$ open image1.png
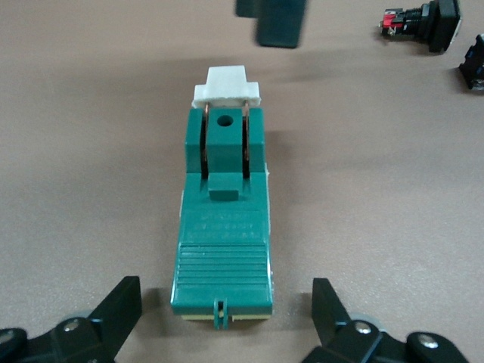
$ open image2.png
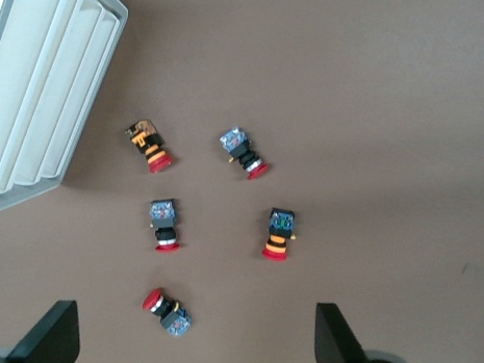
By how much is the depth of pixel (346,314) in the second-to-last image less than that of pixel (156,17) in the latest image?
46.6 cm

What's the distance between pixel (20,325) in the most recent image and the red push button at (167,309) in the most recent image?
25.7 cm

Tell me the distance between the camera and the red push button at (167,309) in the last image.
64.4 cm

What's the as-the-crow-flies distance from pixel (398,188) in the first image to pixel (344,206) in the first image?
3.9 cm

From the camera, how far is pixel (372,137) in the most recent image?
61.9 cm

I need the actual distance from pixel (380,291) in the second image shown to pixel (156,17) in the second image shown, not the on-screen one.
54.9 cm

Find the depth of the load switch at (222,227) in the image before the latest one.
13.9 cm

